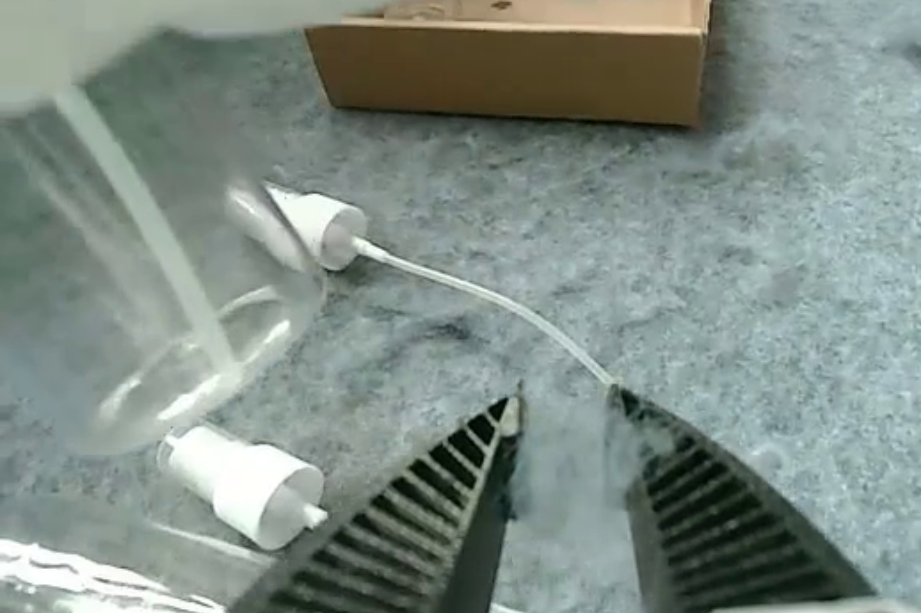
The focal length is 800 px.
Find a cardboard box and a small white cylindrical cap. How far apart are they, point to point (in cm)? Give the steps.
Cardboard box: at (507, 45), depth ~ 29.7 cm
Small white cylindrical cap: at (262, 489), depth ~ 20.3 cm
Gap across the image ~ 15.0 cm
Depth gap = 29.7 - 20.3 = 9.4 cm
Distance = sqrt(gap across the image**2 + depth gap**2) = sqrt(15.0**2 + 9.4**2) = 17.7 cm
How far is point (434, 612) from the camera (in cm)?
8.8
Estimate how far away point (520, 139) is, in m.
0.317
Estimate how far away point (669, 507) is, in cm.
10.6
